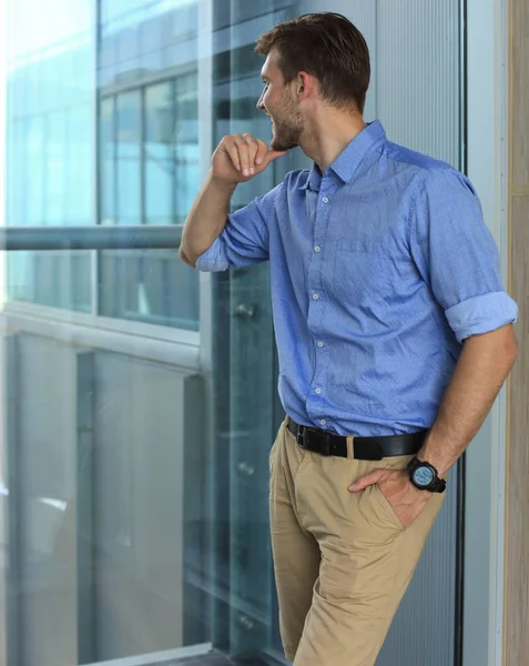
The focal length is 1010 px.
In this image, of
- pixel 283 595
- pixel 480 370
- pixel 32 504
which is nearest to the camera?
pixel 480 370

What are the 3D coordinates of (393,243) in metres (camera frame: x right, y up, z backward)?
(0.22, 0.16, -1.75)

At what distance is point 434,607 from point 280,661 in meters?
0.48

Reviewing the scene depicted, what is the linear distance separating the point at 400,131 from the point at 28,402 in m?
1.11

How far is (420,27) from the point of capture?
238 centimetres

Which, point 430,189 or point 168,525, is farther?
point 168,525

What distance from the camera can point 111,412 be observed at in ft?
8.20

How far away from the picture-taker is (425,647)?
8.11 ft

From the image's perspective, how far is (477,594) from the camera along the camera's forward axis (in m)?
2.37

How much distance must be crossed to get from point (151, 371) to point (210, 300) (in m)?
0.24

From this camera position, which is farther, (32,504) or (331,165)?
(32,504)

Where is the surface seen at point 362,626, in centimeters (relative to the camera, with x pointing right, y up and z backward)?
(17, -52, -178)

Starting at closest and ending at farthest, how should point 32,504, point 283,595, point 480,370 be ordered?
point 480,370 < point 283,595 < point 32,504

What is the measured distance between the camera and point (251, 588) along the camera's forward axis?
268 centimetres

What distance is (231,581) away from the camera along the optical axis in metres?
2.65

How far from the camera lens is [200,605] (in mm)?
2625

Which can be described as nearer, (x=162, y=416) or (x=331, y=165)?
(x=331, y=165)

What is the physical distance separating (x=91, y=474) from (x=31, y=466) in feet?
0.48

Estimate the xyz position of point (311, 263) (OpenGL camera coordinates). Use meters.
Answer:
(0.09, 0.13, -1.86)

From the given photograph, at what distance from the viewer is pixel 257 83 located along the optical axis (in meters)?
2.56

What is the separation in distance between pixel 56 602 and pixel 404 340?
1217 millimetres

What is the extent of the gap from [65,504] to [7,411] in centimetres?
28

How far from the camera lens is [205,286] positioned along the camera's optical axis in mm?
2576
